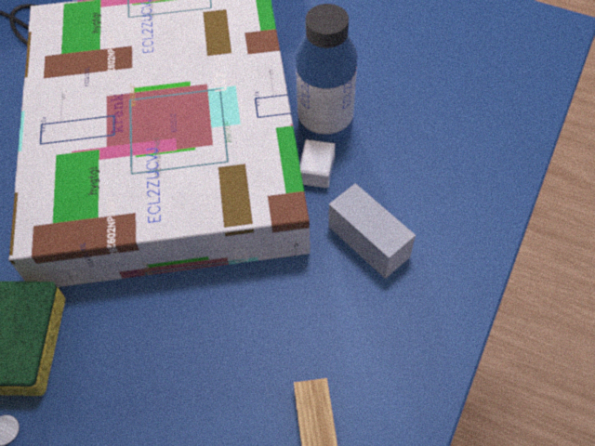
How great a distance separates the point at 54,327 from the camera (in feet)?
1.578

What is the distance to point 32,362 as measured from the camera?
45.3cm

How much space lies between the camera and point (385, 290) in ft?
1.645

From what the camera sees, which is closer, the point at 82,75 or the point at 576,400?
the point at 82,75

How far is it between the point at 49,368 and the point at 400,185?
0.944ft

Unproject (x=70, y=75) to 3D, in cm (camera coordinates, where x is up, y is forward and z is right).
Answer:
(11.6, 55.3, -17.9)

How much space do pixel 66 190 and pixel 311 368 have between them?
0.212 meters

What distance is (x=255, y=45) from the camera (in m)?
0.565

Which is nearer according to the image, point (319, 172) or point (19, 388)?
point (19, 388)

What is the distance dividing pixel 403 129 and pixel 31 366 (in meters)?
0.333

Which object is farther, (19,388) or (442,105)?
(442,105)

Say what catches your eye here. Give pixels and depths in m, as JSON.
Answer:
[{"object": "bottle", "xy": [326, 75], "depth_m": 0.502}, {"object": "block", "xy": [370, 230], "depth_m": 0.491}]

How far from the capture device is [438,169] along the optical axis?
555 millimetres

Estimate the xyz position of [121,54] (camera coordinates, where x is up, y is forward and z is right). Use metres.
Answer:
(0.135, 0.563, -0.141)

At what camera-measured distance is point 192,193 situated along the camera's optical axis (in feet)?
1.613

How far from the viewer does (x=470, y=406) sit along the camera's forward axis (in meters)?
1.135

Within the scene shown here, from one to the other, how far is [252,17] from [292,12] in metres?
0.081

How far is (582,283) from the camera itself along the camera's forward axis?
1.243 meters
